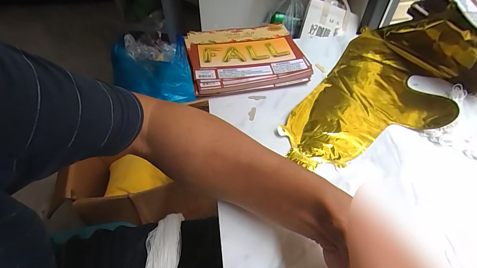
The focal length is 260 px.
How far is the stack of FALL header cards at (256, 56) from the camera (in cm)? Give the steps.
Endpoints: (192, 78), (311, 63)
True span ≈ 21.7 cm
Apparent span = √((311 - 192)² + (78 - 63)²) = 120 px
Distance = focal length × true span / apparent span = 260 × 21.7 / 120 = 47.0 cm
